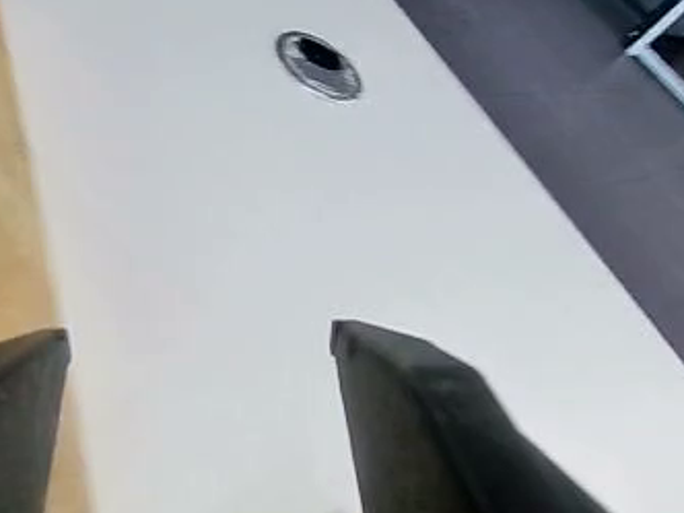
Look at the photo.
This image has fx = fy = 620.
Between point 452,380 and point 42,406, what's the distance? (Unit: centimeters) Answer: They're about 5.6 cm apart.
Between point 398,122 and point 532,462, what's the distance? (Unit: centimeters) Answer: They're about 28.5 cm apart.
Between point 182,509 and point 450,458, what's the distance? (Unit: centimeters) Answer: They're about 12.3 cm apart.
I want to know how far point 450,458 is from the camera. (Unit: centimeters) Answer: That's 6.6 cm.
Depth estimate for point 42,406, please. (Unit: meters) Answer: 0.083 m, roughly.
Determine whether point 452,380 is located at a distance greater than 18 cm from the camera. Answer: no
